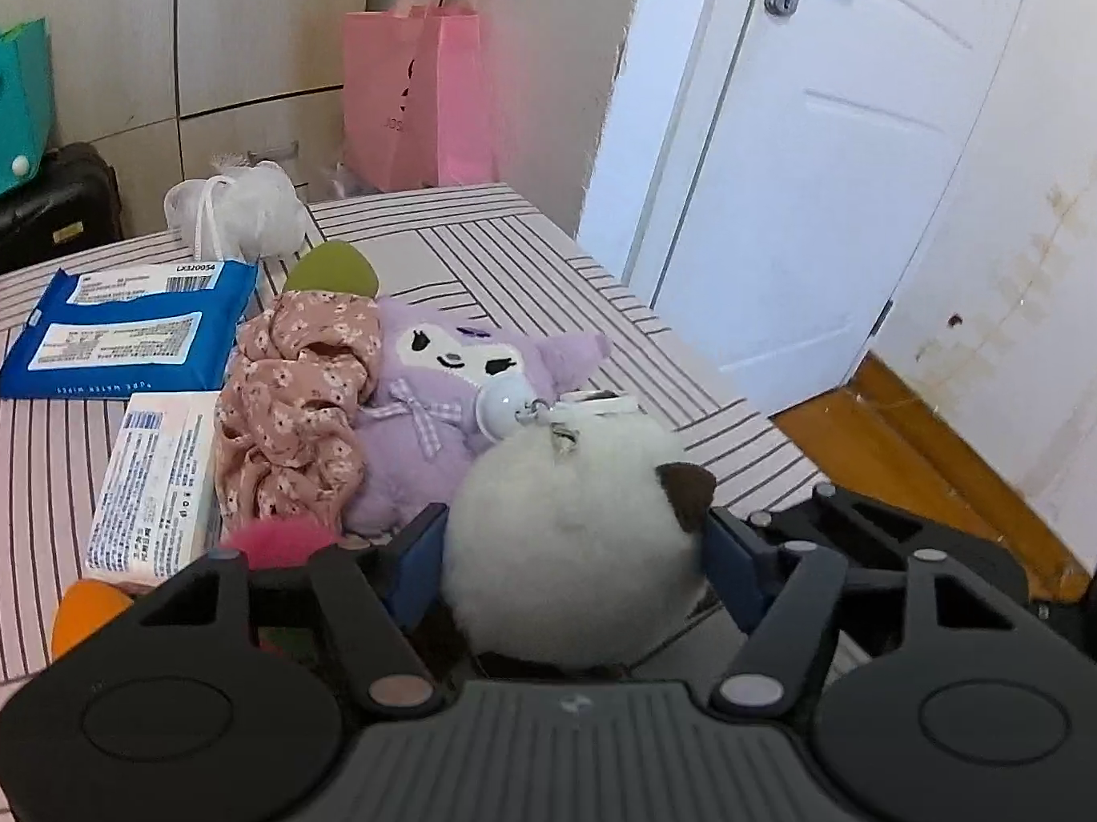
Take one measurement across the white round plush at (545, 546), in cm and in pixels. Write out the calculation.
Physical span ≈ 5.9 cm
Endpoints: (444, 559), (681, 529)
Apparent span = √((681 − 444)² + (559 − 529)²) = 239 px
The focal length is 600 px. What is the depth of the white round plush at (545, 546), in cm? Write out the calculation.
Depth = focal length × physical span / apparent span = 600 × 5.9 / 239 = 14.8 cm
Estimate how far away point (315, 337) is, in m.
0.193
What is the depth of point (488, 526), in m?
0.139
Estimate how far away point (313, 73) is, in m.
0.893
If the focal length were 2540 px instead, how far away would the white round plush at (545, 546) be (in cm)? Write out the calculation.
Depth = focal length × physical span / apparent span = 2540 × 5.9 / 239 = 62.7 cm
